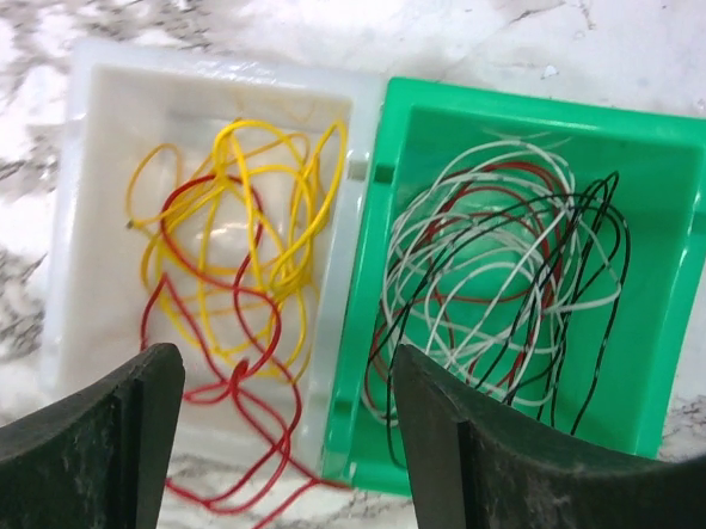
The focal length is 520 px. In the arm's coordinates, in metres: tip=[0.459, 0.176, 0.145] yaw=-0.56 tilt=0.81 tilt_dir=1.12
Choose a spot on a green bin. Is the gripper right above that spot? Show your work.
Green bin: at (703, 239)
Where the gripper would land: (306, 330)
Offset right in the picture ~ 0.138 m
Offset up in the picture ~ 0.032 m
Picture right, in the arm's axes = (cos(yaw), sin(yaw)) = (cos(-0.56), sin(-0.56)) = (0.847, -0.531)
Picture up, in the arm's axes = (-sin(yaw), cos(yaw)) = (0.531, 0.847)
Move = offset right * picture right + offset up * picture up = 0.138 * (0.847, -0.531) + 0.032 * (0.531, 0.847) = (0.134, -0.046) m
Target = tip + move = (0.459, 0.176) + (0.134, -0.046) = (0.593, 0.130) m
Length of the move = sqrt(0.134**2 + (-0.046)**2) = 0.142 m
Lined up (within 0.02 m)? 0.142 >= 0.02, so no
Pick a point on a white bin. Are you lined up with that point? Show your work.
White bin: at (93, 215)
Where the gripper would land: (306, 330)
Offset right in the picture ~ -0.087 m
Offset up in the picture ~ 0.046 m
Picture right, in the arm's axes = (cos(yaw), sin(yaw)) = (cos(-0.56), sin(-0.56)) = (0.847, -0.531)
Picture up, in the arm's axes = (-sin(yaw), cos(yaw)) = (0.531, 0.847)
Move = offset right * picture right + offset up * picture up = -0.087 * (0.847, -0.531) + 0.046 * (0.531, 0.847) = (-0.049, 0.085) m
Target = tip + move = (0.459, 0.176) + (-0.049, 0.085) = (0.410, 0.261) m
Length of the move = sqrt((-0.049)**2 + 0.085**2) = 0.098 m
Lined up (within 0.02 m)? 0.098 >= 0.02, so no
